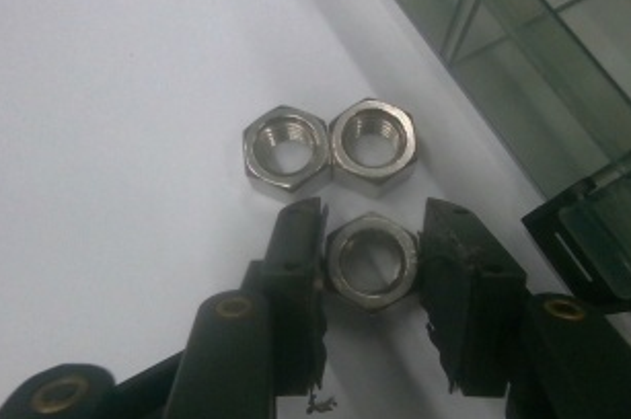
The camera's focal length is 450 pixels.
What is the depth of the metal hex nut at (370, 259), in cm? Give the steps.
Physical span ≈ 2.0 cm
Endpoints: (370, 214), (370, 311)
Span in the image = 311 − 214 = 97 px
Distance = focal length × physical span / span in the image = 450 × 2.0 / 97 = 9.3 cm
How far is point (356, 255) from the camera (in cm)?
9.6
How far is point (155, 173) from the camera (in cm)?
11.8
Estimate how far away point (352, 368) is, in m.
0.104
